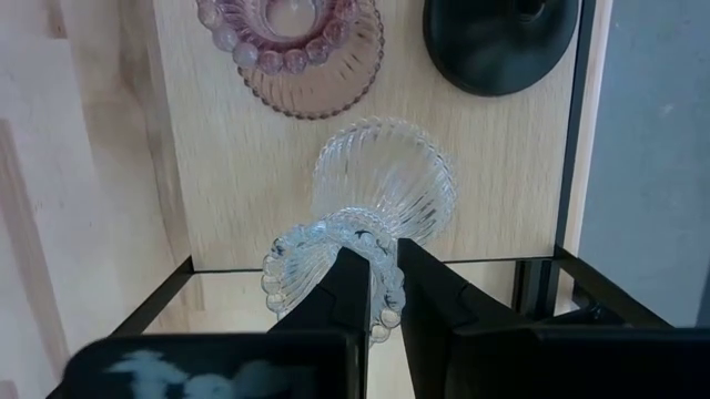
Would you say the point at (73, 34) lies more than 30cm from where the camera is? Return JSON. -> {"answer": false}
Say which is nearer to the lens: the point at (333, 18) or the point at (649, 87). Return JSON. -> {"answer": "point at (333, 18)"}
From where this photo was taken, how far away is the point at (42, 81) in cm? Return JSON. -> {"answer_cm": 20.8}
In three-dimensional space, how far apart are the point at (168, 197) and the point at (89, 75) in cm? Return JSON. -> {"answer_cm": 8.2}
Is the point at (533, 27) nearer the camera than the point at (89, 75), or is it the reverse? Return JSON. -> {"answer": "point at (533, 27)"}
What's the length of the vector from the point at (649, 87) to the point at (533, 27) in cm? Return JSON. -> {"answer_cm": 122.2}
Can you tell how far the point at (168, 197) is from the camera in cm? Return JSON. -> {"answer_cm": 22.8}
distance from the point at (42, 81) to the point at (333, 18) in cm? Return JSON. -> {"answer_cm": 21.4}
